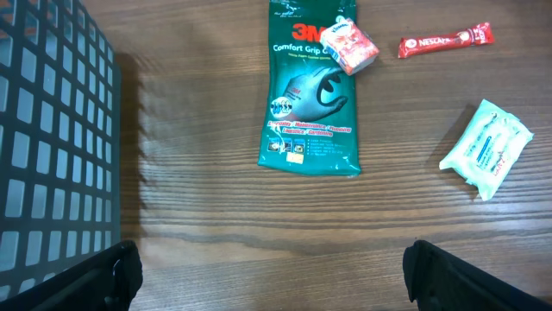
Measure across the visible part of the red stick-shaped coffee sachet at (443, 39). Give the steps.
Real size ≈ 14.9 cm
Endpoints: (399, 47), (490, 32)
Size in pixels = sqrt((490 - 399)^2 + (47 - 32)^2) = 92 px
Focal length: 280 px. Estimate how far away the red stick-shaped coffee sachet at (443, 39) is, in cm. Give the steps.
Distance from the camera = focal length * real size / size in pixels = 280 * 14.9 / 92 = 45.3 cm
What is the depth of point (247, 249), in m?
0.37
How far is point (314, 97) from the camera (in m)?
0.40
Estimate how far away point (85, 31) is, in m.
0.32
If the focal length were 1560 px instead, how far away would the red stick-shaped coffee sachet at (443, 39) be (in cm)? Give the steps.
Distance from the camera = focal length * real size / size in pixels = 1560 * 14.9 / 92 = 252.7 cm
